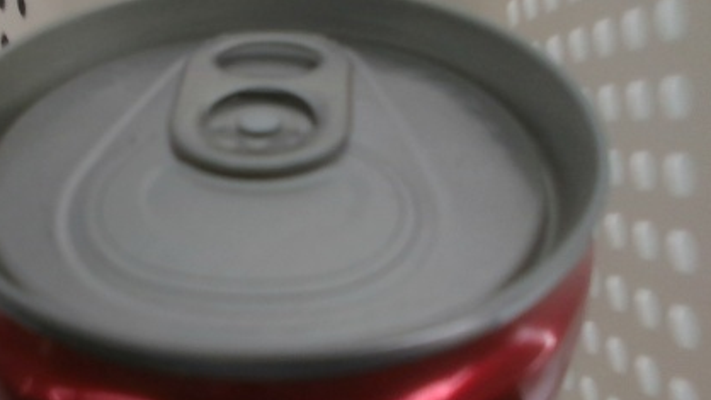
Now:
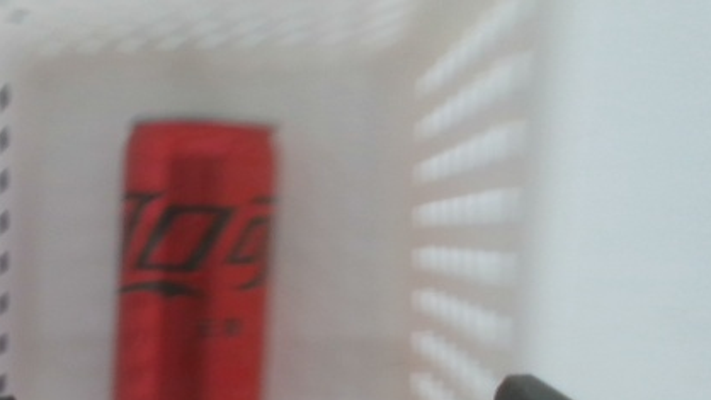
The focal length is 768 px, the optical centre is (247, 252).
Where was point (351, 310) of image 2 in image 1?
hidden
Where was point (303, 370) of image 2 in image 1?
hidden
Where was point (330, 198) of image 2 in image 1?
hidden
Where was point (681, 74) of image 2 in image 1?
out of view
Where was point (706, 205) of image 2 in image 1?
out of view
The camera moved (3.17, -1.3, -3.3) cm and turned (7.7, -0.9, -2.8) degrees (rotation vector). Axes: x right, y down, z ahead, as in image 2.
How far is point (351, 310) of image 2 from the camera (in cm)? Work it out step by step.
Same point in image 1: hidden, so can't triangulate
Depth ≈ 27.0 cm
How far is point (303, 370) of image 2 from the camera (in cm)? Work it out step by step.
Same point in image 1: hidden, so can't triangulate
Depth ≈ 27.1 cm
